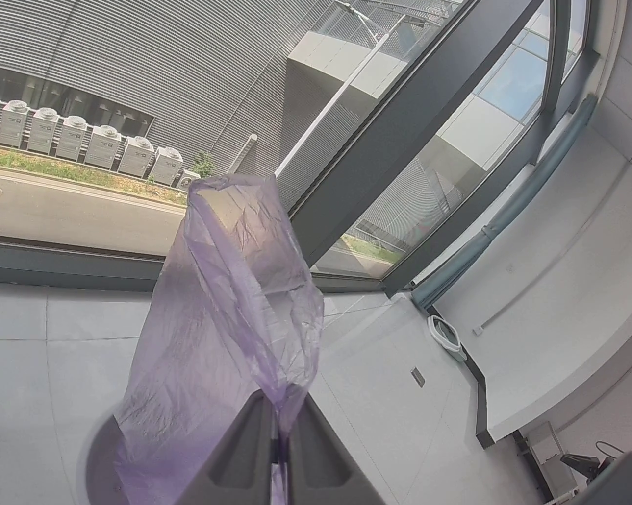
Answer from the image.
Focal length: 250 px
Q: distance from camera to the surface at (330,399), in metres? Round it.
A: Close to 0.78 m.
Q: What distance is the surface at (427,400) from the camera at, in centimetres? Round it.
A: Somewhere near 127 cm.
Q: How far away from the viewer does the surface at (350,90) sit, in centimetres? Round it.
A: Approximately 60 cm.
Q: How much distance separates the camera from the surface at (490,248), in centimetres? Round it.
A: The surface at (490,248) sits about 250 cm away.
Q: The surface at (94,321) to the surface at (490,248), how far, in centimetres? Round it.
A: Straight line: 315 cm.
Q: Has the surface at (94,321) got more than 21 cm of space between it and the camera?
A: yes
